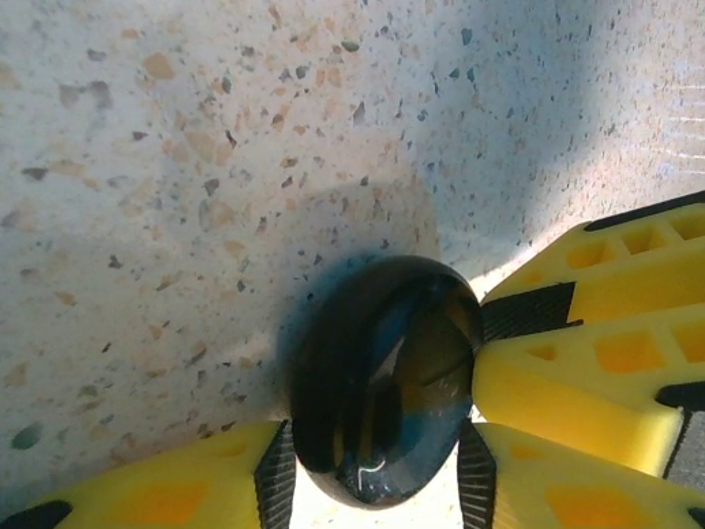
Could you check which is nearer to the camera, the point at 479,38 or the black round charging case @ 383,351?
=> The black round charging case @ 383,351 is closer.
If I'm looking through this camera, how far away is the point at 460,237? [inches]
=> I'd estimate 5 inches.
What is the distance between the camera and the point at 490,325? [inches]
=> It's roughly 5 inches from the lens.
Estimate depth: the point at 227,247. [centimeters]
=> 8 centimeters, roughly.
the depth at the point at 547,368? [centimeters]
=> Its depth is about 9 centimeters.
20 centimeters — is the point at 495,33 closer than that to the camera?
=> yes
